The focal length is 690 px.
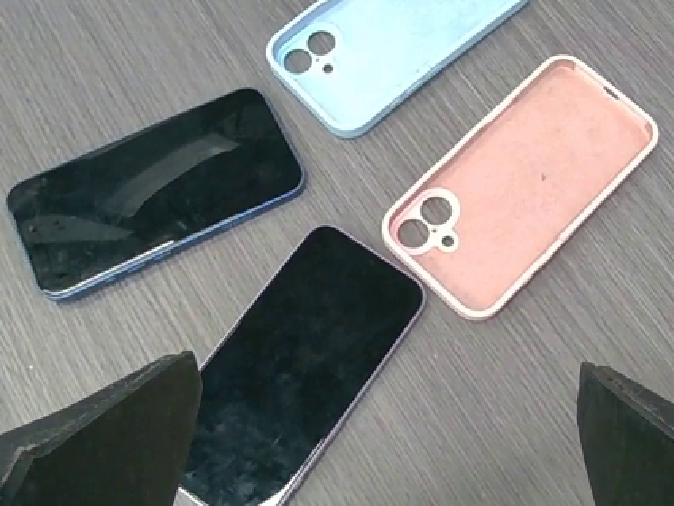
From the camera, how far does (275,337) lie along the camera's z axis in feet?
1.109

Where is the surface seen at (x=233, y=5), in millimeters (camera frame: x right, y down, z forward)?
(-59, -144, 418)

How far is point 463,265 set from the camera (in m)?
0.348

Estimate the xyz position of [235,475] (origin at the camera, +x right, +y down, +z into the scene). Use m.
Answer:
(-0.047, 0.103, 0.316)

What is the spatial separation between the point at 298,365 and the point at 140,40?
0.709 ft

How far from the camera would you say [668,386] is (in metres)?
0.320

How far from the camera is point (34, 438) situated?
99mm

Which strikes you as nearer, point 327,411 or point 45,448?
point 45,448

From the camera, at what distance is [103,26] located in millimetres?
420

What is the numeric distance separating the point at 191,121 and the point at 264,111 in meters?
0.040

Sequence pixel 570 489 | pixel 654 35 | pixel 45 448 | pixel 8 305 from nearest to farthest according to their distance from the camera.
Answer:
pixel 45 448, pixel 570 489, pixel 8 305, pixel 654 35

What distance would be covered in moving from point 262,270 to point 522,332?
0.446 feet

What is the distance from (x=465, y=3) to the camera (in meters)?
0.402

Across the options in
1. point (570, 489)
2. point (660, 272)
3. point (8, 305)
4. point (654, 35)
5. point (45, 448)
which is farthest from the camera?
point (654, 35)

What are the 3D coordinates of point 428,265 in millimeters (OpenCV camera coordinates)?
(47, 7, 349)

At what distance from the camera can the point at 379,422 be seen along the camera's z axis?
0.326 meters

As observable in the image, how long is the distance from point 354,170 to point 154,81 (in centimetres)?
12.7

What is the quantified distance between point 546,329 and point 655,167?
111 mm

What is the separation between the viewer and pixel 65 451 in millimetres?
96

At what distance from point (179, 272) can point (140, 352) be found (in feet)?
0.149

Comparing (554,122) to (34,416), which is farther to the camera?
(554,122)

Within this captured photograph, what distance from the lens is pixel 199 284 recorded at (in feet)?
1.176

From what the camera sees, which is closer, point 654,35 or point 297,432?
point 297,432
